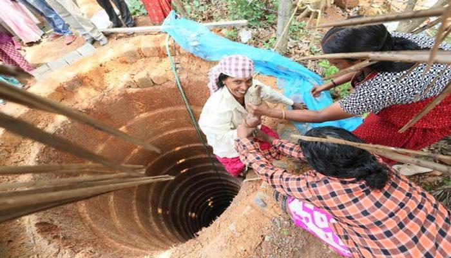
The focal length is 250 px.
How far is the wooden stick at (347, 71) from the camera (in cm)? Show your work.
Edges: (327, 79), (373, 60)
True size: about 15.8 cm
Size in the image = sqrt((373 - 327)^2 + (79 - 60)^2) = 50 px
Depth = focal length * true size / size in the image = 250 * 15.8 / 50 = 79.0 cm
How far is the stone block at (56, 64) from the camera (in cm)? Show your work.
Edges: (49, 67), (66, 60)
True size: about 31.2 cm
Size in the image = sqrt((66 - 49)^2 + (67 - 60)^2) = 18 px
Depth = focal length * true size / size in the image = 250 * 31.2 / 18 = 433.3 cm
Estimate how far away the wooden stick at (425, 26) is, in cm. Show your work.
Edges: (412, 33), (441, 18)
True size: about 9.9 cm
Size in the image = sqrt((441 - 412)^2 + (33 - 18)^2) = 33 px
Depth = focal length * true size / size in the image = 250 * 9.9 / 33 = 75.0 cm
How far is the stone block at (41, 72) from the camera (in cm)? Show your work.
Edges: (31, 74), (48, 63)
True size: about 32.5 cm
Size in the image = sqrt((48 - 31)^2 + (74 - 63)^2) = 20 px
Depth = focal length * true size / size in the image = 250 * 32.5 / 20 = 406.2 cm
